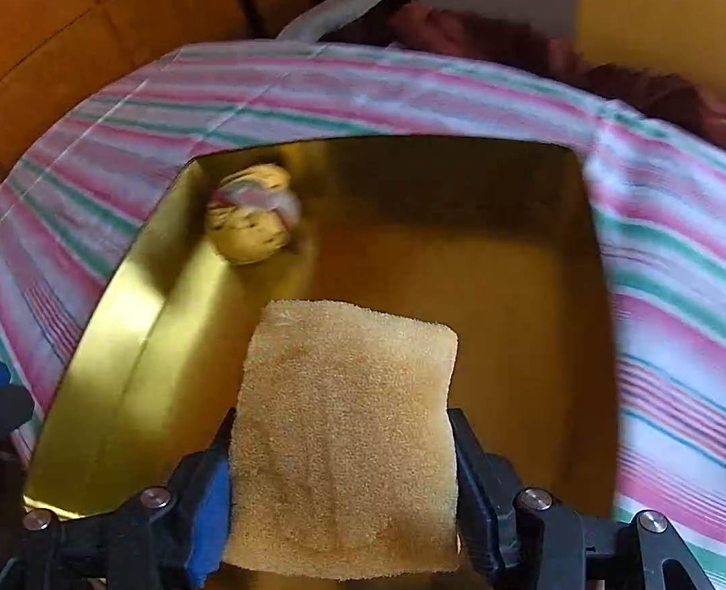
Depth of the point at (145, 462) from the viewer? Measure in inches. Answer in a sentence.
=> The point at (145, 462) has a depth from the camera of 8.2 in.
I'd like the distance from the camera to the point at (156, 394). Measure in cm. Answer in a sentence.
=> In camera coordinates, the point at (156, 394) has a depth of 23.4 cm.
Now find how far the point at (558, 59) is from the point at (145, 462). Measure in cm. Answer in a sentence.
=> From the point at (145, 462) to the point at (558, 59) it is 53.6 cm.
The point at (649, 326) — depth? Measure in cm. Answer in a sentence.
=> Along the camera's viewing axis, the point at (649, 326) is 20.0 cm out.
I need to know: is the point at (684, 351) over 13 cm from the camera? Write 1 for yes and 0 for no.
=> 1
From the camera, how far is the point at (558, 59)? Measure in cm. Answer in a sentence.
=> From where the picture was taken, the point at (558, 59) is about 38.2 cm away.
